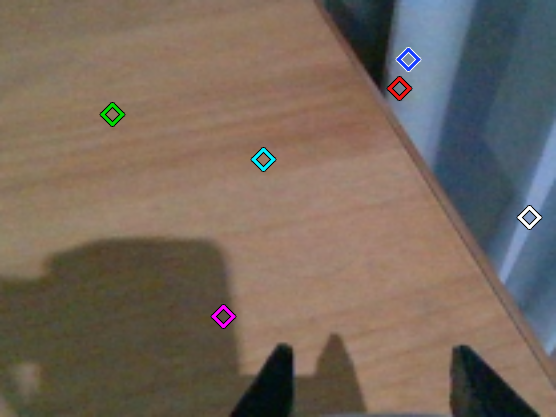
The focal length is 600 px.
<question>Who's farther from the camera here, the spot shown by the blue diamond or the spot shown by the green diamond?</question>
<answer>The spot shown by the blue diamond.</answer>
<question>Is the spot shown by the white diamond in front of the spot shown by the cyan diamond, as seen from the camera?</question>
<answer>No.</answer>
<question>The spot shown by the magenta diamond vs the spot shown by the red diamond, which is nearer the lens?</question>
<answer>The spot shown by the magenta diamond.</answer>
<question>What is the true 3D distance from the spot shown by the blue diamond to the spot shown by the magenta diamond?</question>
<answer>Approx. 9 inches.</answer>
